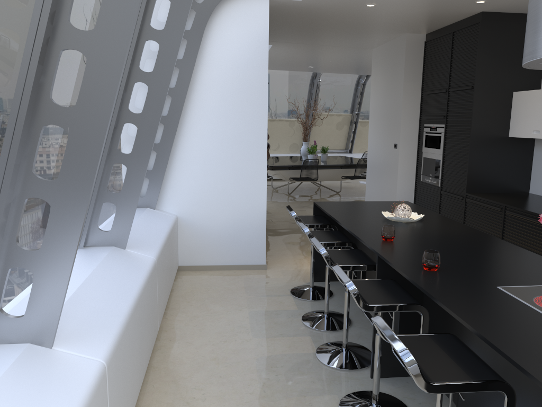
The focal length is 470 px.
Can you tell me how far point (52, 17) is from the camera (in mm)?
1735

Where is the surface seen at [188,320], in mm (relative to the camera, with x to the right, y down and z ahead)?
(-690, 984, 3938)

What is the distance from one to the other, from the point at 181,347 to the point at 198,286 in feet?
4.29

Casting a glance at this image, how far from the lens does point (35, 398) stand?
1649 millimetres

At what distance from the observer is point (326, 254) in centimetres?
303

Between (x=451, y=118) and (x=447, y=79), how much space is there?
1.72ft

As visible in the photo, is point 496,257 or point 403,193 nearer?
point 496,257

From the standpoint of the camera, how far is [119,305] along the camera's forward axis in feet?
8.41

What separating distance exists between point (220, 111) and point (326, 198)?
5680 mm

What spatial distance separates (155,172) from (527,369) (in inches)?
160

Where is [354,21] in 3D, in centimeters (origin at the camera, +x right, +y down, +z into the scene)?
(105, -227, 586)

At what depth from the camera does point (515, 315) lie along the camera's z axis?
2.01 m

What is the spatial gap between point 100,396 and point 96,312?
0.58m

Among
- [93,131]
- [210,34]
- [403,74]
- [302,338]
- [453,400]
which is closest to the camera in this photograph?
[93,131]

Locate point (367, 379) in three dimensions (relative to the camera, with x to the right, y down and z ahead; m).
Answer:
(0.63, 1.15, 3.08)

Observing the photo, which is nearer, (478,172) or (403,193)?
(478,172)

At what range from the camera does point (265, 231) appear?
17.3ft

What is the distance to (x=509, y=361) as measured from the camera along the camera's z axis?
5.39 feet

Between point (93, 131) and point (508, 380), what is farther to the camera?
point (508, 380)

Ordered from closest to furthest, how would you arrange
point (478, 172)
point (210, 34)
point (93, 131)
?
point (93, 131)
point (210, 34)
point (478, 172)

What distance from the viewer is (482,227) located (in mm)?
5249

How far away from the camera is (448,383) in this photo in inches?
66.1

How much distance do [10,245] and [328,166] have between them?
8717 mm
